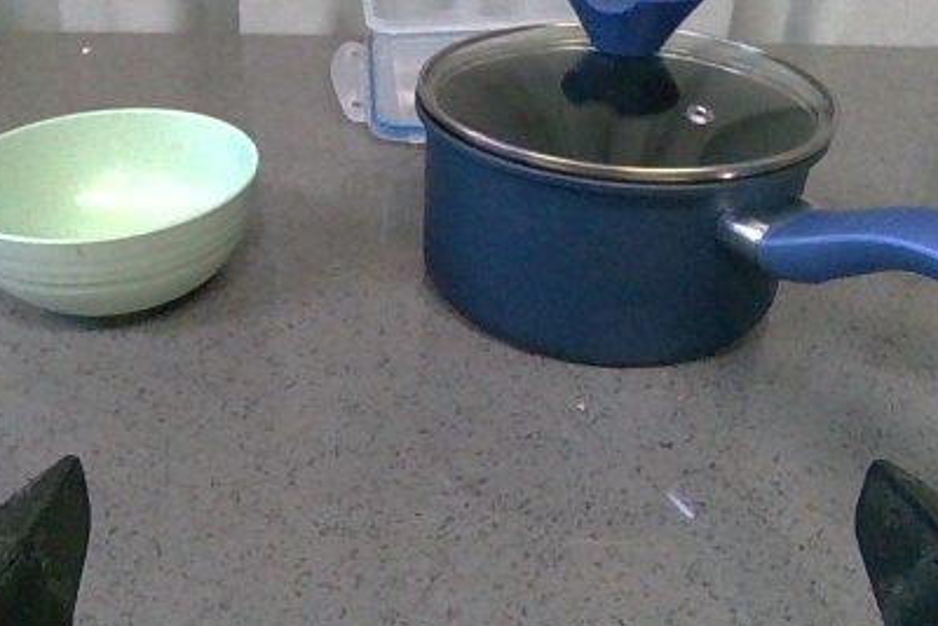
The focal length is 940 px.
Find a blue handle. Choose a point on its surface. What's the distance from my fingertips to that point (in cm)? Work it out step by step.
Where the fingertips would meet: at (452, 483), depth ~ 10.0 cm
Blue handle: at (629, 10), depth ~ 34.9 cm
Forward = object depth - fingertip depth = 34.9 - 10.0 = 24.9 cm
Right of the fingertips ~ 8.6 cm
Down from the fingertips ~ -12.1 cm
Distance = sqrt(forward**2 + right**2 + down**2) = sqrt(24.9**2 + 8.6**2 + (-12.1)**2) = 29.0 cm
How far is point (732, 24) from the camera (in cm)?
76.0
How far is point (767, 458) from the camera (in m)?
0.33
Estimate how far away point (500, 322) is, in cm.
38.0
